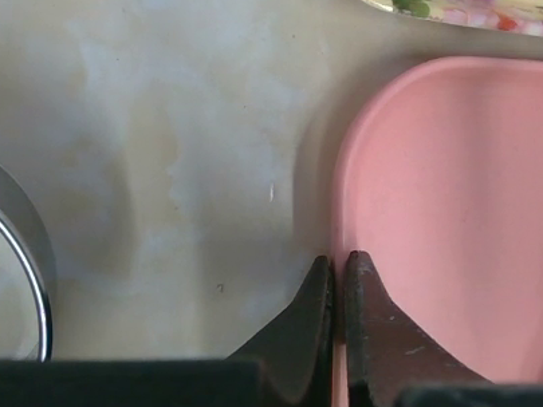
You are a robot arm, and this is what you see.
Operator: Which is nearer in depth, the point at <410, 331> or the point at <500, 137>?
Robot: The point at <410, 331>.
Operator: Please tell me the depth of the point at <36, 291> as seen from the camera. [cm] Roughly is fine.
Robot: 14 centimeters.
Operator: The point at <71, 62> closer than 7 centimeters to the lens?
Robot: No.
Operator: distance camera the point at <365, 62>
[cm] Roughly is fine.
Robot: 15 centimeters.
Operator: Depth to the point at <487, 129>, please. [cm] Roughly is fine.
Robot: 16 centimeters.
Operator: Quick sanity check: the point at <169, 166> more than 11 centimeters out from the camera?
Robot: Yes.
